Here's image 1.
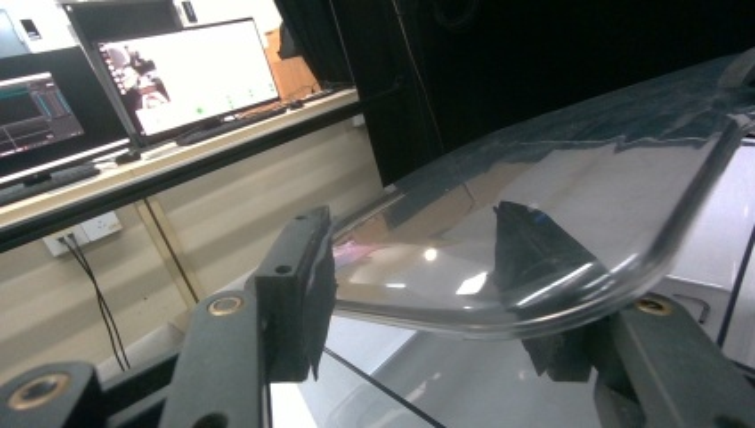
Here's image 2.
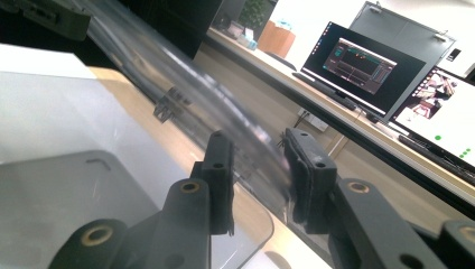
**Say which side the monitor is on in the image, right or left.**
right

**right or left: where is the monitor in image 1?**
left

